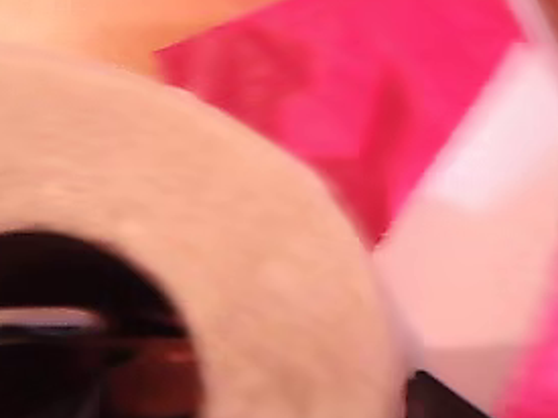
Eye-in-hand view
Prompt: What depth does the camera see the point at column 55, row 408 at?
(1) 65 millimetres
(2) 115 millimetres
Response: 2

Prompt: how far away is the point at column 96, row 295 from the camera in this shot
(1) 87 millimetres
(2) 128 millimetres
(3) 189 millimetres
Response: 2

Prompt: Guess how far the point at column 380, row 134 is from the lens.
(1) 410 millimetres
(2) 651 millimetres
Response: 1

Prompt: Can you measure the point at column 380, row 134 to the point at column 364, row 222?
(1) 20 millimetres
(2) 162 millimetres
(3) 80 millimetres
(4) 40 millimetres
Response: 4

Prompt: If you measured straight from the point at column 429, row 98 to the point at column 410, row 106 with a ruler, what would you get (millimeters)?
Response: 9 millimetres

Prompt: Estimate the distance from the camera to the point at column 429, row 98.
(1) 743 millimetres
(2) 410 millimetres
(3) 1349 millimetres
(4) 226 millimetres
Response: 2

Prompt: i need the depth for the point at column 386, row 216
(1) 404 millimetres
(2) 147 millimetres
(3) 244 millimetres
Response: 1

